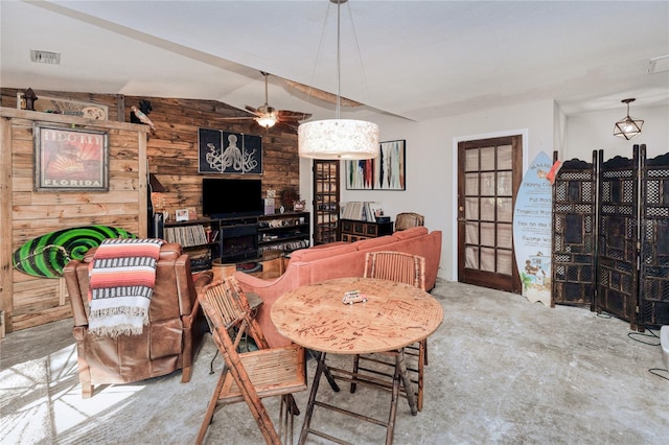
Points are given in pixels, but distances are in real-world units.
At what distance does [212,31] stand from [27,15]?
4.48 ft

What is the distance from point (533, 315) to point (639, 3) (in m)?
2.85

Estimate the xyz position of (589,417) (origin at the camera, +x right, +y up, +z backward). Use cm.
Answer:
(151, -116, -204)

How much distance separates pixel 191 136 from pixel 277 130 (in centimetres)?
171

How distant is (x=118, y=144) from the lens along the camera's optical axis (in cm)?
379

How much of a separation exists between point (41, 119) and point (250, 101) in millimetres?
2789

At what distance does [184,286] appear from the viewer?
2318 mm

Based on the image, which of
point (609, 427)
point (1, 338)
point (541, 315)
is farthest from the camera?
point (541, 315)

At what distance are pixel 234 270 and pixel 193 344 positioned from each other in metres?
1.14

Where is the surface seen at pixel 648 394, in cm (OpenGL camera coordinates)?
(206, -113, -226)

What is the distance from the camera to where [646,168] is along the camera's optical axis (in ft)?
10.5

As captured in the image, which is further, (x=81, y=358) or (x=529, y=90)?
(x=529, y=90)

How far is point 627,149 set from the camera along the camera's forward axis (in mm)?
4965

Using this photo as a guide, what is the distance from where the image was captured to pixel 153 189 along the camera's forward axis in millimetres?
4672

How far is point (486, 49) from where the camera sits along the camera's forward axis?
271 cm

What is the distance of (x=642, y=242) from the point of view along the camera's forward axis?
10.6ft

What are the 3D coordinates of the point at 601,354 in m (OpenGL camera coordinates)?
(2.18, -1.08, -2.81)

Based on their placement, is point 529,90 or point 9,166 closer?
point 9,166

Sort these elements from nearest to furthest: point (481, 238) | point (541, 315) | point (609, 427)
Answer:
point (609, 427) → point (541, 315) → point (481, 238)

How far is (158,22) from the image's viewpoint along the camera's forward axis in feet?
7.36

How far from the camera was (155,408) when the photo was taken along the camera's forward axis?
2.14 m

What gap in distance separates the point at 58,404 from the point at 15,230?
78.8 inches

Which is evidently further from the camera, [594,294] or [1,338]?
[594,294]
